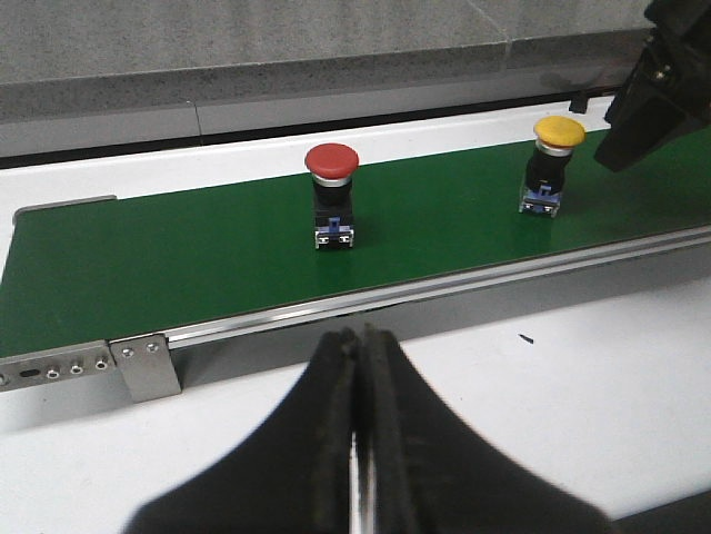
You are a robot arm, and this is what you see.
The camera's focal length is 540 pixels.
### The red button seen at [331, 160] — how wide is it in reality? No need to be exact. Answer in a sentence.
My estimate is 4 centimetres.

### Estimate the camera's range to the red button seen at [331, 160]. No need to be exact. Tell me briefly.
Looks like 38 centimetres.

